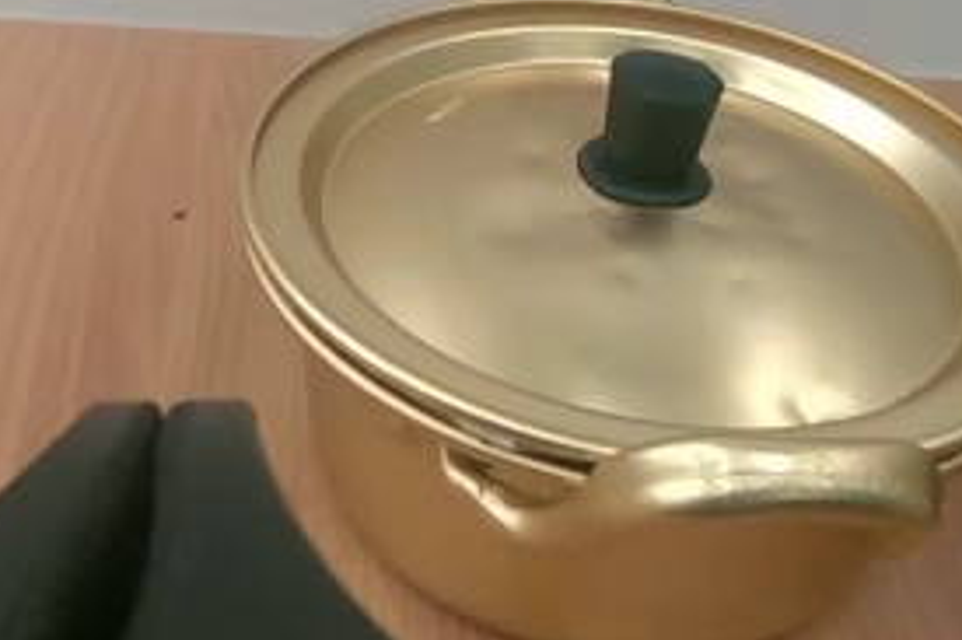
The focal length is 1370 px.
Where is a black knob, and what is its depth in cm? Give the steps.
Position in the image: (652, 134)
Opposite edges: (640, 206), (659, 50)
Apparent size = √((659 - 640)² + (206 - 50)²) = 157 px
Real size ≈ 3.3 cm
Depth = focal length · real size / apparent size = 1370 · 3.3 / 157 = 28.8 cm
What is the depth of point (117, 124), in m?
0.45
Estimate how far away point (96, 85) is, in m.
0.47
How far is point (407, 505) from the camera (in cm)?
26.6
